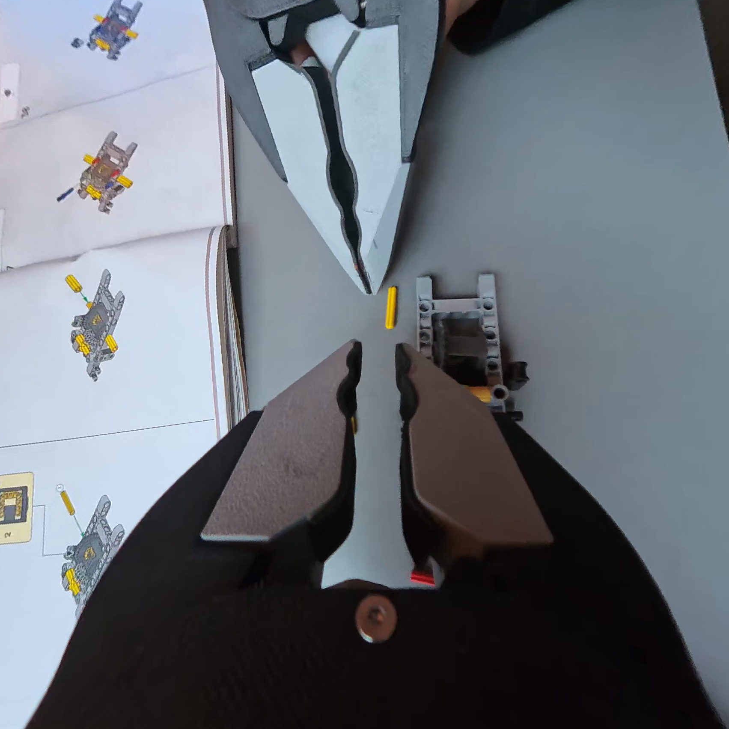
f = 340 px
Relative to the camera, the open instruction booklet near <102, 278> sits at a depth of 22.2 centimetres.
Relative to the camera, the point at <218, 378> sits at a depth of 19.0 centimetres.
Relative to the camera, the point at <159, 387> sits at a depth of 20.1 centimetres.
